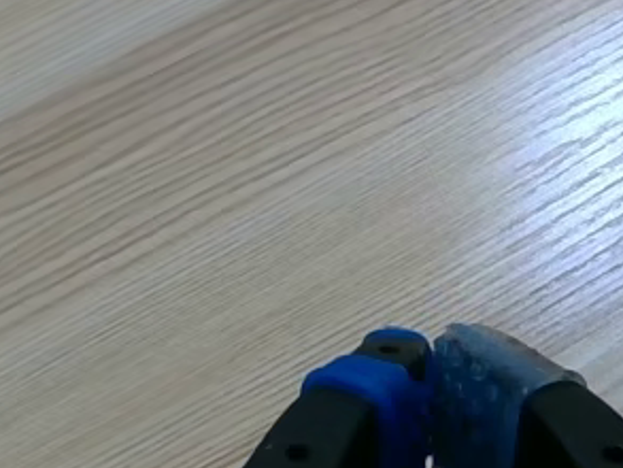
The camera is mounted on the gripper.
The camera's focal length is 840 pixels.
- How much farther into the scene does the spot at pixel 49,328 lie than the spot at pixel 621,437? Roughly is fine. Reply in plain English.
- It's 6 inches farther away.
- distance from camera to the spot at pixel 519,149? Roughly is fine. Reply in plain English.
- Estimated at 9 inches.
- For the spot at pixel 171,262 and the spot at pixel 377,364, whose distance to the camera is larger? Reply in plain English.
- I'd go with the spot at pixel 171,262.
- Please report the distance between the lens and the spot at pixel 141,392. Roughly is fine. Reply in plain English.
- Looks like 9 inches.
